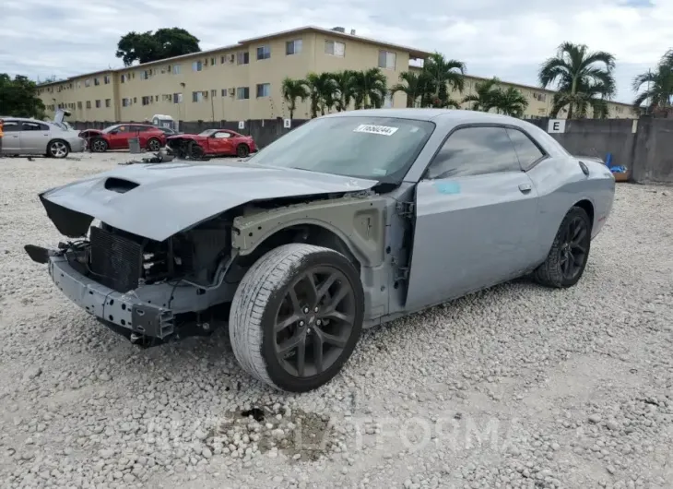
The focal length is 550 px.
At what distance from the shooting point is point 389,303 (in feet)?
10.9

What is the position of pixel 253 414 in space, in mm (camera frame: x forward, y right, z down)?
(2732, -417, 851)

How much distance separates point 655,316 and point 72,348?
166 inches

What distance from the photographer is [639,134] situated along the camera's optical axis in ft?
46.6

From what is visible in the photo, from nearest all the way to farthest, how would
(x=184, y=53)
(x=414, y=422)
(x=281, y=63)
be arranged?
(x=414, y=422)
(x=281, y=63)
(x=184, y=53)

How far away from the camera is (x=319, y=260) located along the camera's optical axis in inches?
110

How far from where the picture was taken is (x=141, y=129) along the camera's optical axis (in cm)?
2527

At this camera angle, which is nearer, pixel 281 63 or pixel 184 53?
pixel 281 63

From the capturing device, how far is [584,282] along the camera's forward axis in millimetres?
5105

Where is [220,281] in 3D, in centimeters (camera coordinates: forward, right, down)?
(282, -60, 19)

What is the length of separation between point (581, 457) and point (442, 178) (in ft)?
5.79

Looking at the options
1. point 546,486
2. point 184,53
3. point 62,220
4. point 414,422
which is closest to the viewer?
point 546,486

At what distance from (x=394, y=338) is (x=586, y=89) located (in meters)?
26.8

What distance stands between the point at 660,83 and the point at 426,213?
30165 mm

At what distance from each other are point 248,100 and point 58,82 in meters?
37.3

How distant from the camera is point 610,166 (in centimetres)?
1457

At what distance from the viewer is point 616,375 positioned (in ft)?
10.7

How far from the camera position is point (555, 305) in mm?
4441

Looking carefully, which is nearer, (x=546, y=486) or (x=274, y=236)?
(x=546, y=486)

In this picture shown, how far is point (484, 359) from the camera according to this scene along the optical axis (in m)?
3.46

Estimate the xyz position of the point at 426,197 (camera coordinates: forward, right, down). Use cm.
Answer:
(329, 54, -28)

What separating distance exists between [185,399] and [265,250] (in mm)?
896

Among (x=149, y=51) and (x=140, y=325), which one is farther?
(x=149, y=51)
